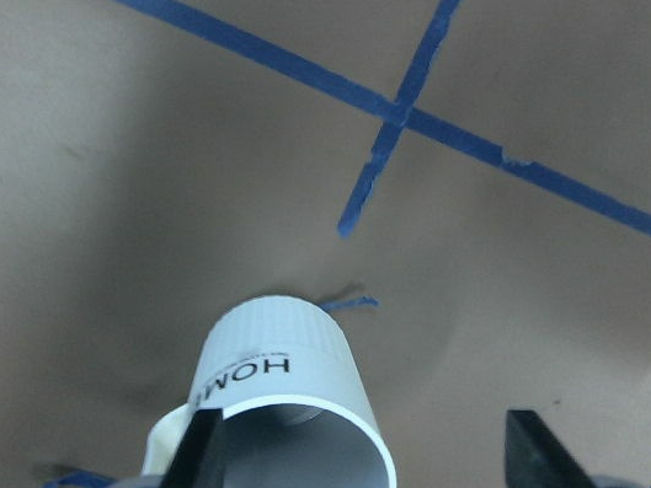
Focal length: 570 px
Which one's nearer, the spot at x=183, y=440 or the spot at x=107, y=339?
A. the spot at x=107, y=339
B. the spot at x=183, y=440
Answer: B.
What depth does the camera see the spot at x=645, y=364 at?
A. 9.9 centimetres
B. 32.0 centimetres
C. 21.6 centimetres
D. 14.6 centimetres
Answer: B.
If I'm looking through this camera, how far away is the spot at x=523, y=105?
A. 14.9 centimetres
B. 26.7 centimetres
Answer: B.
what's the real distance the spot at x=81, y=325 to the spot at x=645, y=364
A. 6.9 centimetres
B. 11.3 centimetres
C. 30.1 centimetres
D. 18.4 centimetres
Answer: C.
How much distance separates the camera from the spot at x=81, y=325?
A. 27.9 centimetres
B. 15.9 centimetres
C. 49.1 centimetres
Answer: A.
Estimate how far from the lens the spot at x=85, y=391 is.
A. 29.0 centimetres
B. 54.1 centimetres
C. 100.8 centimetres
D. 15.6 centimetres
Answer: A.
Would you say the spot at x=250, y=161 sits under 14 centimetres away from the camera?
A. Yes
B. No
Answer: B.
